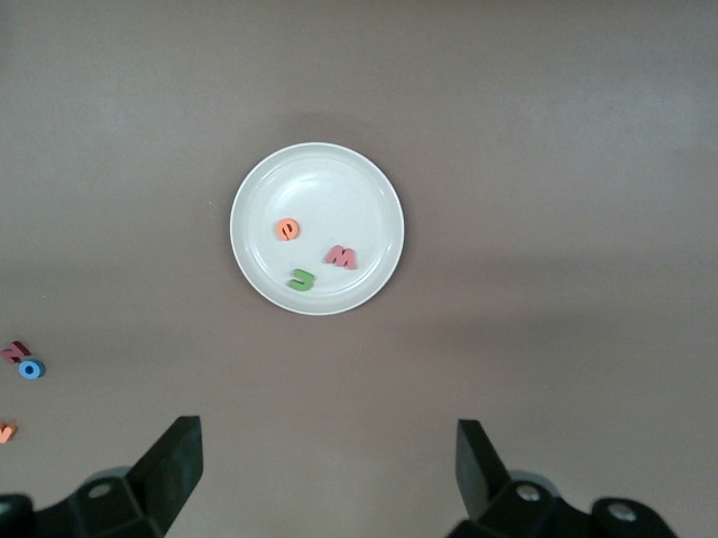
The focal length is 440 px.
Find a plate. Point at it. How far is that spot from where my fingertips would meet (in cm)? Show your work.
Where the fingertips would meet: at (333, 428), depth ~ 16.4 cm
Plate: at (322, 185), depth ~ 50.5 cm
Ahead = object depth - fingertip depth = 50.5 - 16.4 = 34.1 cm
Right of the fingertips ~ -3.5 cm
Down from the fingertips ~ -15.9 cm
Total distance = sqrt(ahead**2 + right**2 + down**2) = sqrt(34.1**2 + (-3.5)**2 + (-15.9)**2) = 37.8 cm
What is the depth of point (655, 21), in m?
0.482
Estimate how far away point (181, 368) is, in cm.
55.6
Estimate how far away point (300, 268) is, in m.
0.527
